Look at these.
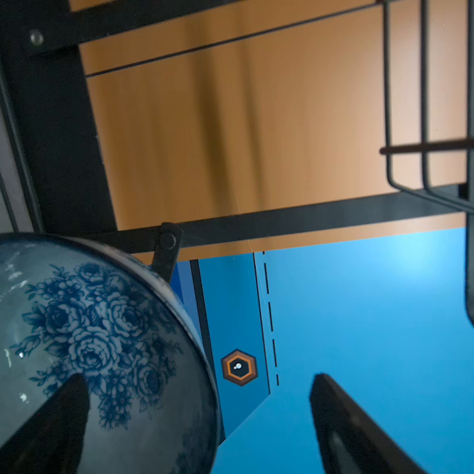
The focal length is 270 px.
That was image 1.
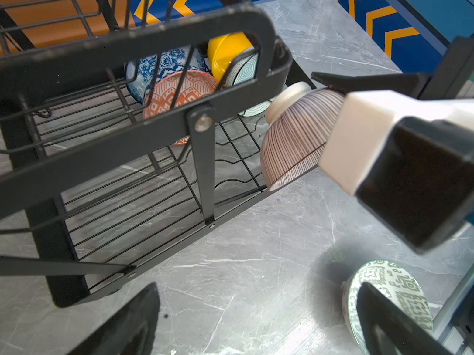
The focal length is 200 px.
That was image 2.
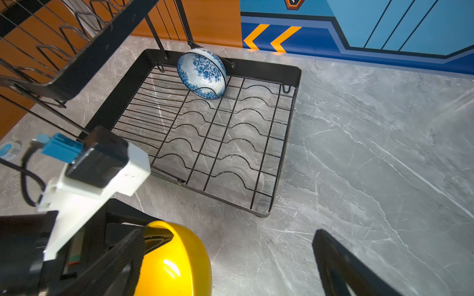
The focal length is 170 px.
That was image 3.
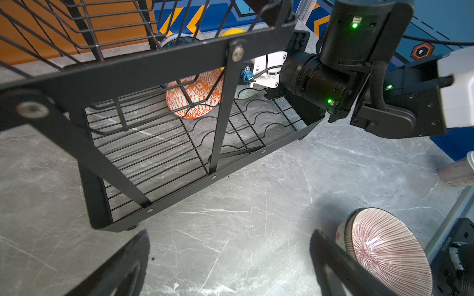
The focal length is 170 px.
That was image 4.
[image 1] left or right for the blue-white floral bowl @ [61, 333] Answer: Easy: left.
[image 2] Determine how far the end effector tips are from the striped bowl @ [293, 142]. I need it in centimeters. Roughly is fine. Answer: 10 centimetres in a straight line.
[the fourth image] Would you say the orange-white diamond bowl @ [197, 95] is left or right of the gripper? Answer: Left, judging by the image.
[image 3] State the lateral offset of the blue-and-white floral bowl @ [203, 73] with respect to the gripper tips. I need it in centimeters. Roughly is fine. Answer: About 7 centimetres to the left, I think.
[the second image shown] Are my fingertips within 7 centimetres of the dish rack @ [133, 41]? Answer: No
